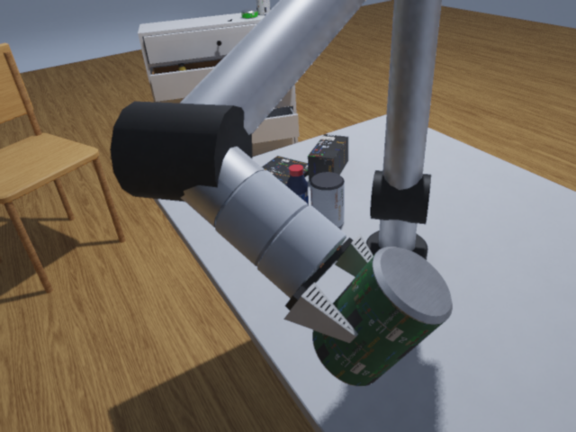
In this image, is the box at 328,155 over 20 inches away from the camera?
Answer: Yep
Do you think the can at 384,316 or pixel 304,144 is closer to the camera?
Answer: The can at 384,316
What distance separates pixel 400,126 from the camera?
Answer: 30.3 inches
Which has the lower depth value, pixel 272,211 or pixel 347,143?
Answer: Pixel 272,211
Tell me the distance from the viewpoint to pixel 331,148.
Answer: 47.2 inches
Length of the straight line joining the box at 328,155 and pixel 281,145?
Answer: 63.3 inches
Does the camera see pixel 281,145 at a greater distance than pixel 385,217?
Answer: Yep
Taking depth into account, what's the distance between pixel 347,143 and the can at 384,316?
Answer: 37.3 inches
